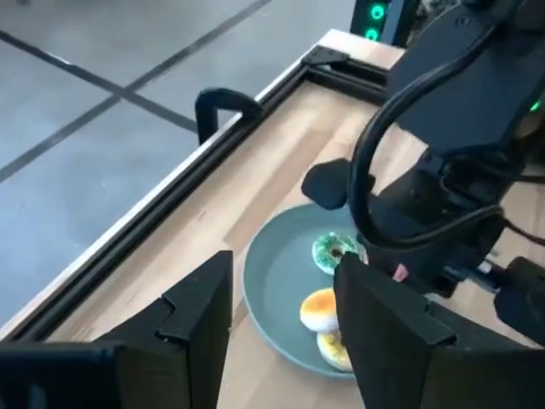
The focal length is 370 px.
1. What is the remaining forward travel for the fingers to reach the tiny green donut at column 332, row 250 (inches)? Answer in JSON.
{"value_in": 9.9}
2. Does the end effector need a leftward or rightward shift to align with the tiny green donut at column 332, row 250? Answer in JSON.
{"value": "right"}
